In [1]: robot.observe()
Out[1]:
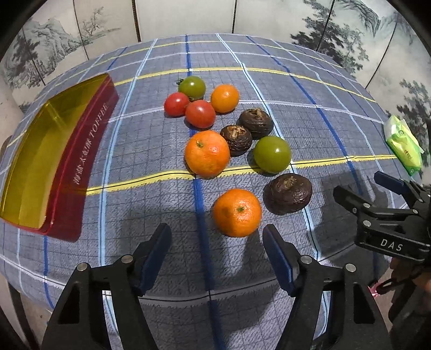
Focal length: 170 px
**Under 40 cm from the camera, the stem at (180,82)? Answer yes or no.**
yes

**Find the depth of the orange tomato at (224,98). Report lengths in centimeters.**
17.6 cm

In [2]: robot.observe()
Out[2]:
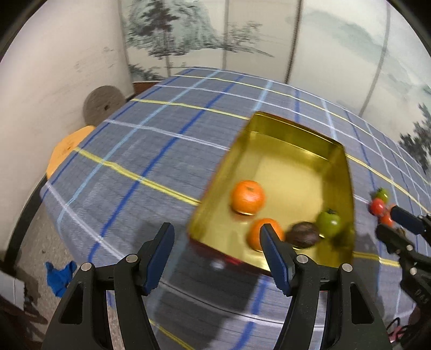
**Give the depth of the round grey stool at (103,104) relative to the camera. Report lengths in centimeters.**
111.6 cm

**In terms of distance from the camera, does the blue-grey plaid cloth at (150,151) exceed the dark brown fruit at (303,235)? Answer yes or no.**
yes

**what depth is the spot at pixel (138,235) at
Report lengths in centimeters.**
18.0 cm

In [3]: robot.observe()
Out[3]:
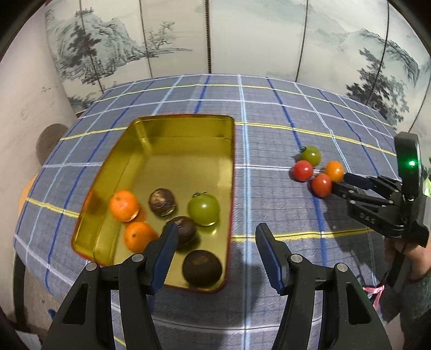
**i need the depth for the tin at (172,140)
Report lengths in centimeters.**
28.2 cm

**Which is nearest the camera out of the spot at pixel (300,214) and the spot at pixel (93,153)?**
the spot at pixel (300,214)

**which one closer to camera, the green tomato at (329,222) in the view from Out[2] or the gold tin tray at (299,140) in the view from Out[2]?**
the green tomato

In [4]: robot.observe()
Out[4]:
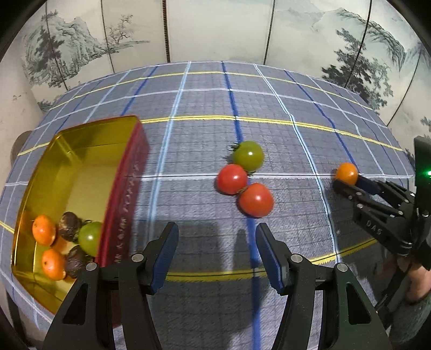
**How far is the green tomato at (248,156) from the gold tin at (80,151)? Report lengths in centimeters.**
26.3 cm

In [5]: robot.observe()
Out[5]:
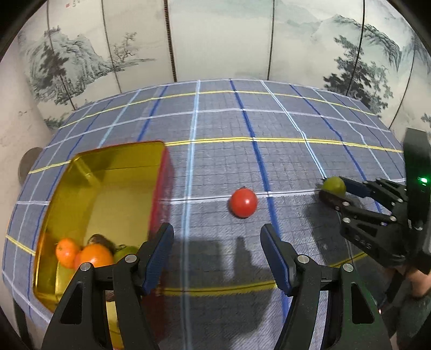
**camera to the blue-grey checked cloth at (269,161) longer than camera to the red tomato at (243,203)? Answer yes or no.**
yes

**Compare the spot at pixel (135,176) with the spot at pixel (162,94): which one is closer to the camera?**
the spot at pixel (135,176)

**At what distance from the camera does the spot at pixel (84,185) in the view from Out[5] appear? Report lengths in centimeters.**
21.6 cm

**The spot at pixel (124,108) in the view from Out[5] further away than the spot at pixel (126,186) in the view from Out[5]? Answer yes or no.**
yes

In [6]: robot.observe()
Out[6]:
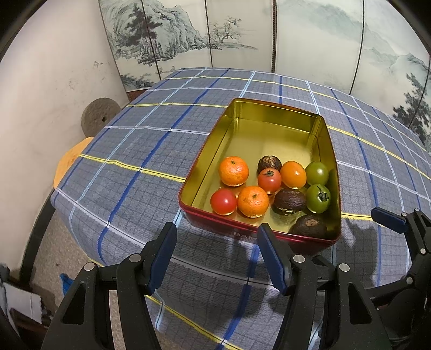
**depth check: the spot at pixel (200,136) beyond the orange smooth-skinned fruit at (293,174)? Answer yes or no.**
yes

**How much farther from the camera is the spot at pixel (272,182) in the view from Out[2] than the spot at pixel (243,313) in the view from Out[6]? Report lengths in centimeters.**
10.0 cm

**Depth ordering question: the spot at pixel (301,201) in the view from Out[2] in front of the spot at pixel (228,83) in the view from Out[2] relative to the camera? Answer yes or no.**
yes

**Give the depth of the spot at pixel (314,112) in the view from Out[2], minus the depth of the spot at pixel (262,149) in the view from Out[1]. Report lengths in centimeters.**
23.7 cm

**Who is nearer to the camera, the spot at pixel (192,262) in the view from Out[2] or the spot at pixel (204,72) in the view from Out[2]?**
the spot at pixel (192,262) in the view from Out[2]

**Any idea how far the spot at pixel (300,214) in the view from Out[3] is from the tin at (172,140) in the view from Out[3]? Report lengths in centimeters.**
23.8 cm

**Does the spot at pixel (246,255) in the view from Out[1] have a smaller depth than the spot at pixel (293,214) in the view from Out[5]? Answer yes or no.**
yes

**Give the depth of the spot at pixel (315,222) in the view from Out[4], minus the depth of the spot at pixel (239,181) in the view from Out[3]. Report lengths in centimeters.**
-6.9 cm

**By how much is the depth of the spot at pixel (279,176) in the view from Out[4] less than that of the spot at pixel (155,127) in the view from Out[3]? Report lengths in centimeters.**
7.4 cm

